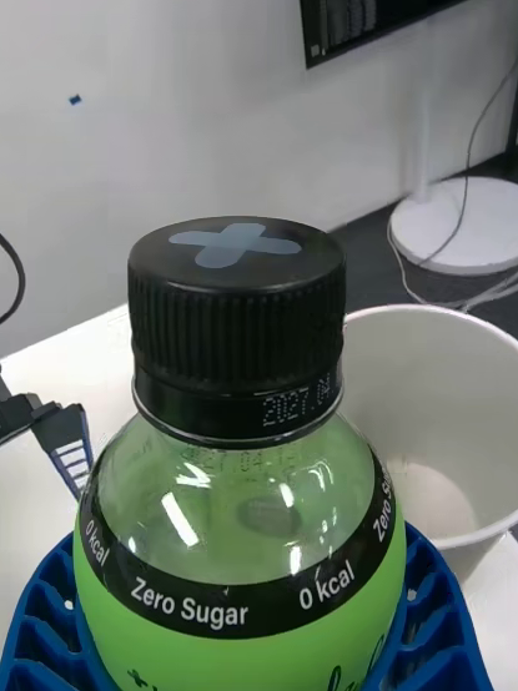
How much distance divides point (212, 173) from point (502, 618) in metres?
1.55

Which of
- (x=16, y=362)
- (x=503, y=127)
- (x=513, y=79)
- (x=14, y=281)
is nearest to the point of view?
(x=16, y=362)

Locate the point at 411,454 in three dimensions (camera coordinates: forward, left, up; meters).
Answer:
(0.566, -0.174, -0.126)

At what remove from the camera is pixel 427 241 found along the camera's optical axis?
6.197 ft

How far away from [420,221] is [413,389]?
1.65 m

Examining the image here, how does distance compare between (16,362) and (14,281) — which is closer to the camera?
(16,362)

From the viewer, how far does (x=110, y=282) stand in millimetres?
1803

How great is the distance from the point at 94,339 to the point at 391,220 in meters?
1.53

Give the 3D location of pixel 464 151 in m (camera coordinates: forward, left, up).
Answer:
(2.118, -0.874, 0.825)

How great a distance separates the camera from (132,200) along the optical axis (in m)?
1.64

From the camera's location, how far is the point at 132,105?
1.45 meters

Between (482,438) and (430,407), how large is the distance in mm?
56

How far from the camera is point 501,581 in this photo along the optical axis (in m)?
0.47

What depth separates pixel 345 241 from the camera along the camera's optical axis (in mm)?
2070

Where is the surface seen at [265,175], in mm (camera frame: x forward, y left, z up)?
(1783, -22, 614)

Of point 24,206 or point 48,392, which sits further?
point 24,206

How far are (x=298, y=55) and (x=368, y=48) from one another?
0.26m

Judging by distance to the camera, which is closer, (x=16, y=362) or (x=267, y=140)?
(x=16, y=362)

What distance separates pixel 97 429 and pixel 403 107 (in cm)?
169.8

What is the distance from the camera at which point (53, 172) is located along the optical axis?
1478 mm

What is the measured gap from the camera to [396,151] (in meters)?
1.96

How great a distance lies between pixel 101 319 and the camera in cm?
87.4

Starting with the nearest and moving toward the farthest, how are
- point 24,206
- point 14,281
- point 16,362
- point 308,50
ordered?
point 16,362 < point 308,50 < point 24,206 < point 14,281
